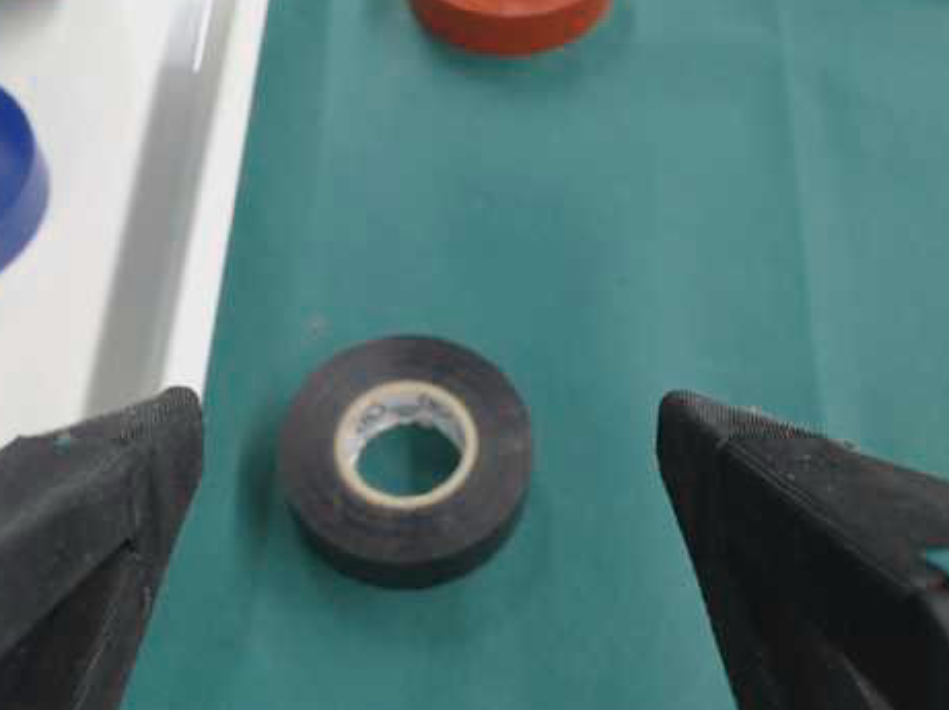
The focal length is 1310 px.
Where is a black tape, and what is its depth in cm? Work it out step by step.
Pixel: (429, 538)
Opposite edges: (278, 463), (530, 463)
Span in the image = 530 − 278 = 252 px
Physical span ≈ 6.4 cm
Depth = focal length × physical span ÷ span in the image = 1310 × 6.4 ÷ 252 = 33.3 cm
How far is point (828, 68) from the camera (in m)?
0.426
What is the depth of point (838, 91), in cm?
42.1
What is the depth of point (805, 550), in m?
0.118
